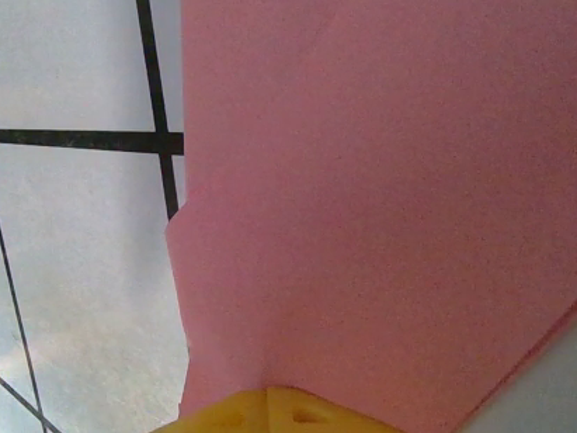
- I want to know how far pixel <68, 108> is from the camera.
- Approximately 4.7 inches.
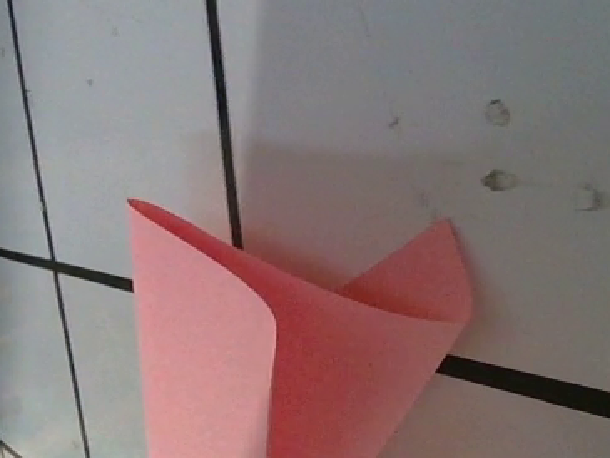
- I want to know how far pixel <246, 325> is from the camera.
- Approximately 4.6 inches.
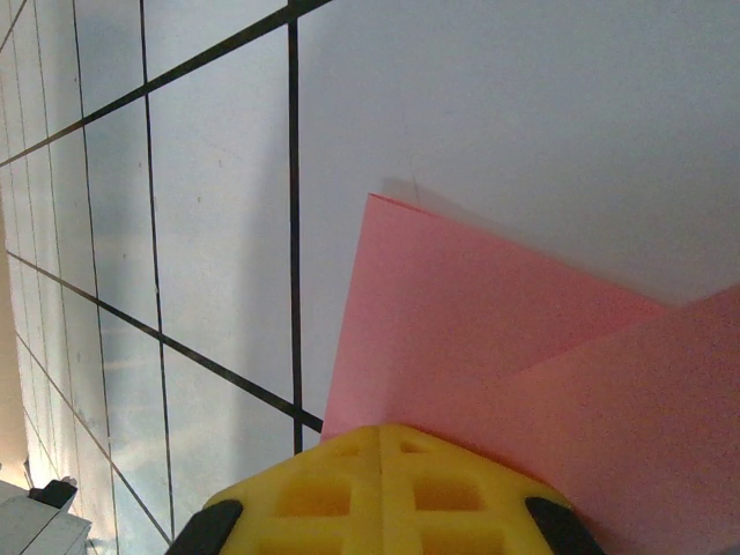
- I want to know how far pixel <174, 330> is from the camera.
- Approximately 7.1 inches.
